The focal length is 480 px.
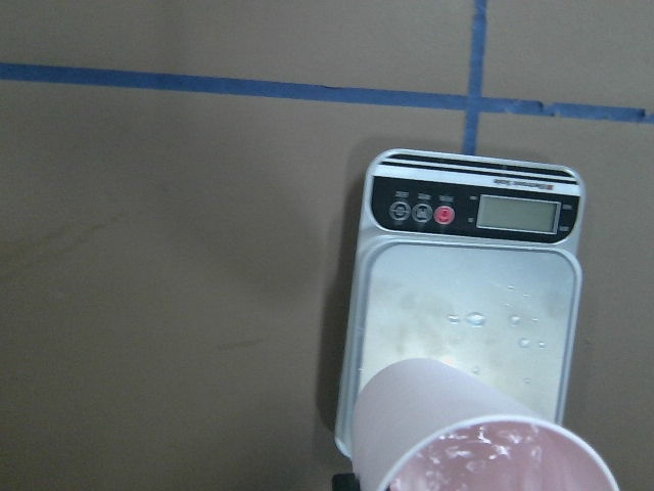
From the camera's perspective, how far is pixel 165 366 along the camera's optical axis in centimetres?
28.9

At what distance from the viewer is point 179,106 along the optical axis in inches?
10.74

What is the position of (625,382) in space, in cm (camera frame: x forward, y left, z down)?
(32.3, -20.4, 9.1)

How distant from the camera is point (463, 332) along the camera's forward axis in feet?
0.917

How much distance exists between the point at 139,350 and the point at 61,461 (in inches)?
3.36

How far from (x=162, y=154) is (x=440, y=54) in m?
0.174

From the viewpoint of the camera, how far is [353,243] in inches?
11.37

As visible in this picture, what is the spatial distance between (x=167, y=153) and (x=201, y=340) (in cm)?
11.2

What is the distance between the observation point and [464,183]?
0.893 ft

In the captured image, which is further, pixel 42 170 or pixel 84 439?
pixel 84 439

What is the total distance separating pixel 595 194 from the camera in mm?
305

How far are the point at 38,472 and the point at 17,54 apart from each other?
0.246 m

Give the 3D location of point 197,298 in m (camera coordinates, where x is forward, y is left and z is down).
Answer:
(0.286, 0.078, 0.030)

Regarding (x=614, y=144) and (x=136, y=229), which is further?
(x=614, y=144)

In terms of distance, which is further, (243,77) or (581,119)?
(581,119)

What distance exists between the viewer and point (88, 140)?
271 millimetres

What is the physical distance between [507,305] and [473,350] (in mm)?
33

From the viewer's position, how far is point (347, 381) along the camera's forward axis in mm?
279

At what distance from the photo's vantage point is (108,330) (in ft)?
0.931

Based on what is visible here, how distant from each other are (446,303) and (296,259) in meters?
0.091

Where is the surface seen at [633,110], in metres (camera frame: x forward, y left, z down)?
(0.300, -0.194, -0.087)
